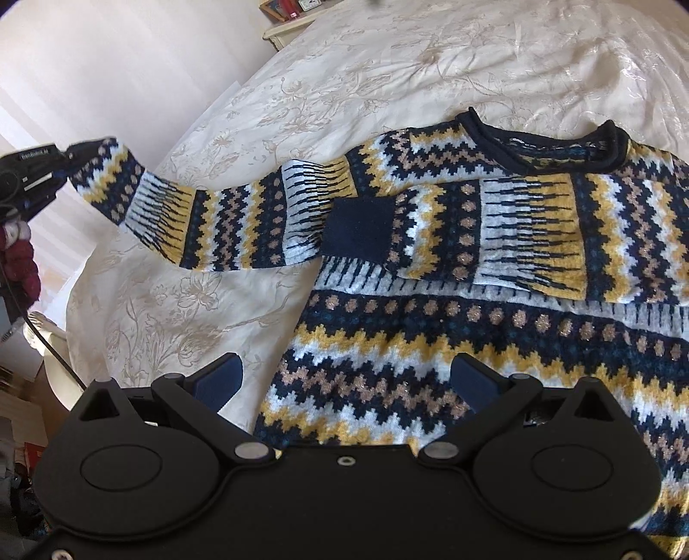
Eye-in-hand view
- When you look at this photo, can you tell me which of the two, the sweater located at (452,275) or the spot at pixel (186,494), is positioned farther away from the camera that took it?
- The sweater located at (452,275).
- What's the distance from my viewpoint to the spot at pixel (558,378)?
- Approximately 16.8 cm.
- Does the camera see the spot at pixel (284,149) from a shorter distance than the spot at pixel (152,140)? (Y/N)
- Y.
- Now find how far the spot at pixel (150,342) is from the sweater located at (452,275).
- Approximately 33.4 cm.
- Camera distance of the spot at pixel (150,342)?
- Approximately 32.2 cm.
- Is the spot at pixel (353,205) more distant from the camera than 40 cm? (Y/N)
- N.
